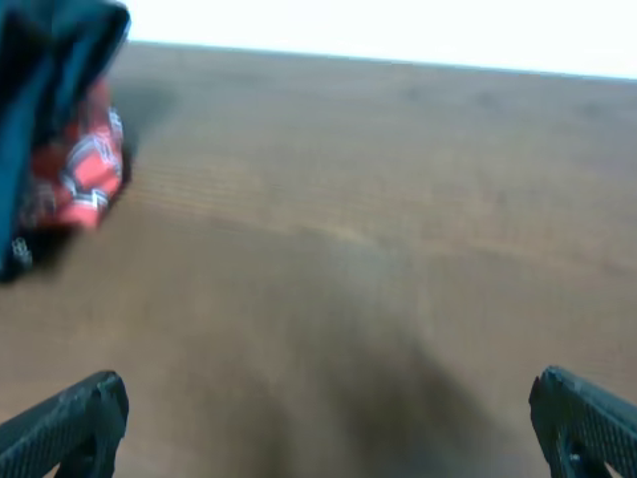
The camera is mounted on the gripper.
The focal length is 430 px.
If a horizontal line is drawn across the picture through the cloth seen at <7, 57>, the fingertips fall below it.
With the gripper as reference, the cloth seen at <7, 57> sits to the left.
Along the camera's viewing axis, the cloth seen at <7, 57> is 267 mm out.
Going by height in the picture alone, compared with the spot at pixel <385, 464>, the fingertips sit higher.
